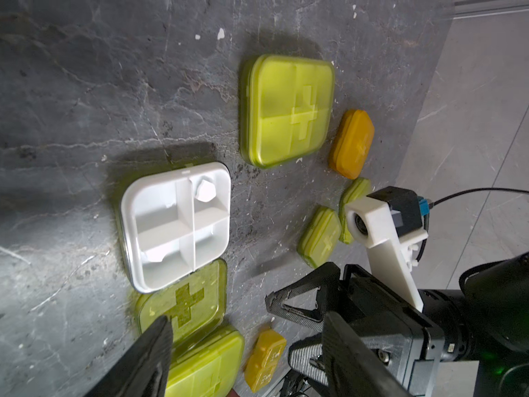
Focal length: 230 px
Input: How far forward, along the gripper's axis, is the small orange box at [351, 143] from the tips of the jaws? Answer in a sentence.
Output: The forward distance from the fingertips along the gripper's axis to the small orange box at [351, 143] is 202 millimeters.
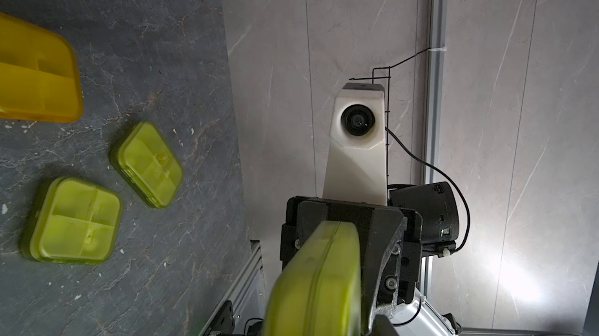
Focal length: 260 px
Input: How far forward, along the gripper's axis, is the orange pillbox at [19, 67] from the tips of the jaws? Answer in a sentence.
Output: The forward distance from the fingertips along the gripper's axis to the orange pillbox at [19, 67] is 153 millimeters.
